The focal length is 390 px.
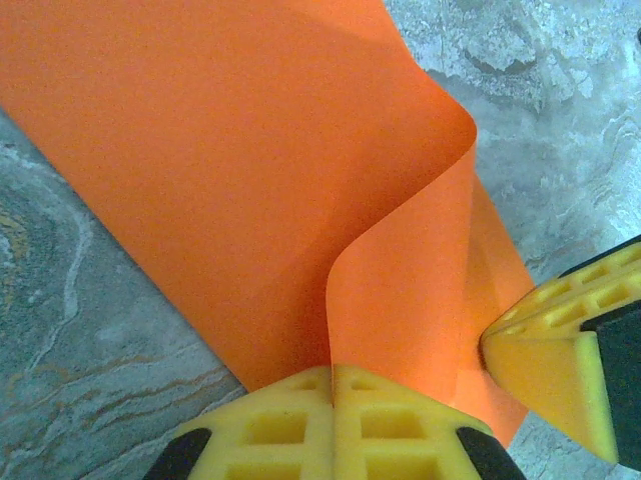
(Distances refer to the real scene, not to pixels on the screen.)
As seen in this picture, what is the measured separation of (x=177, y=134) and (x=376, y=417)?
0.071 metres

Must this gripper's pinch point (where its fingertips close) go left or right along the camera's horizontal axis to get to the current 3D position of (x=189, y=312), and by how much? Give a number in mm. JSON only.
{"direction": "left", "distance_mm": 31}

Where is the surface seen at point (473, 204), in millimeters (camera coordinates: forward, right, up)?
(130, 49, 12)

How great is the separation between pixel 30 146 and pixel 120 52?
2.6 centimetres

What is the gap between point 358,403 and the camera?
0.071 metres

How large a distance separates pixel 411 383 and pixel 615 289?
0.061m

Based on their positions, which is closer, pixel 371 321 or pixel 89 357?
pixel 89 357

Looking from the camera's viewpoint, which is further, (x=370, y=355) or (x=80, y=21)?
(x=370, y=355)

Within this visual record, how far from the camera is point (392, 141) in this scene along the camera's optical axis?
11.3 cm

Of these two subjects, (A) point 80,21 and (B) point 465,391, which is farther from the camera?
(B) point 465,391

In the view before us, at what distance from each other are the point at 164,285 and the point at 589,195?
17.1 centimetres

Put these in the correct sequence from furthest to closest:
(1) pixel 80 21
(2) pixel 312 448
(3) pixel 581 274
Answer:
(3) pixel 581 274, (1) pixel 80 21, (2) pixel 312 448

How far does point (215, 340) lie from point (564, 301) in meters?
0.099

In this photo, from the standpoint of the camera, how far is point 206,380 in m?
0.088

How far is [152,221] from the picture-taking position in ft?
0.271

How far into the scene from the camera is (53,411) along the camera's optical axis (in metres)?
0.074

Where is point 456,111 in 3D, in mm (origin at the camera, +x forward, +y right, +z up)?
(123, 41, 41)

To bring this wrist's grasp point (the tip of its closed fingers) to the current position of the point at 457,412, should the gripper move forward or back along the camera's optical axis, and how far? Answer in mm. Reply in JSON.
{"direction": "back", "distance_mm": 25}

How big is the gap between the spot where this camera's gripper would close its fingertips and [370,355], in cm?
1.7

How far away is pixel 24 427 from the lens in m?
0.072

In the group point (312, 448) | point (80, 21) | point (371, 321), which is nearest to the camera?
point (312, 448)

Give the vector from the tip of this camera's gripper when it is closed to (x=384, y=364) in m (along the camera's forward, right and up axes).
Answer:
(0.013, 0.015, 0.001)

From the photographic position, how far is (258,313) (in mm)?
92

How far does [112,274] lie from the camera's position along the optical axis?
0.079 metres

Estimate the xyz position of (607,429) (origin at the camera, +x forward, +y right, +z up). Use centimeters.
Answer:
(9.5, 6.9, -4.6)

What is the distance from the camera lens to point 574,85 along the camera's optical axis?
16.3 cm

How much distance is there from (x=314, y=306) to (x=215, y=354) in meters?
0.026
